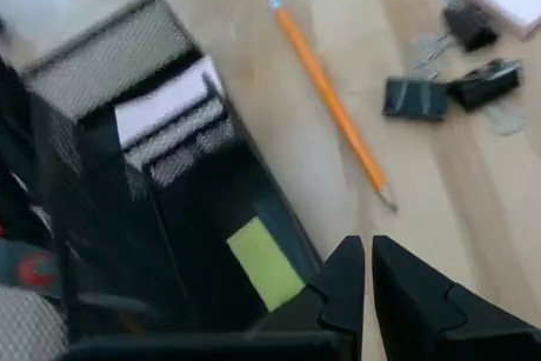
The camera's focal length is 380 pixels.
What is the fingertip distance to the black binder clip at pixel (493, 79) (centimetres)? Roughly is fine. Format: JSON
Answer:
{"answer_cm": 13}
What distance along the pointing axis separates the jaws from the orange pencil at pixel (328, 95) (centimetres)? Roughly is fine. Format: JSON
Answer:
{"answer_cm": 13}
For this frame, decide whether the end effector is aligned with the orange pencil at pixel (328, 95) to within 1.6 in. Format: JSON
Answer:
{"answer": true}
